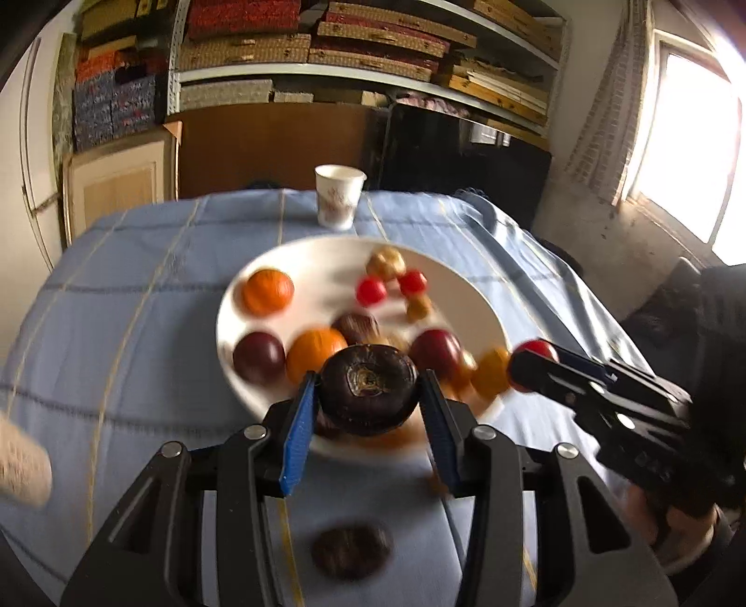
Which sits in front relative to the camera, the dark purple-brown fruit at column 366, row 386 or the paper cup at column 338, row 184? the dark purple-brown fruit
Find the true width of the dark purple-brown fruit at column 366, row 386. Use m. approx. 0.038 m
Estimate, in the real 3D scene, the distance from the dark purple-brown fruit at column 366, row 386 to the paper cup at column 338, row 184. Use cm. approx. 32.8 cm
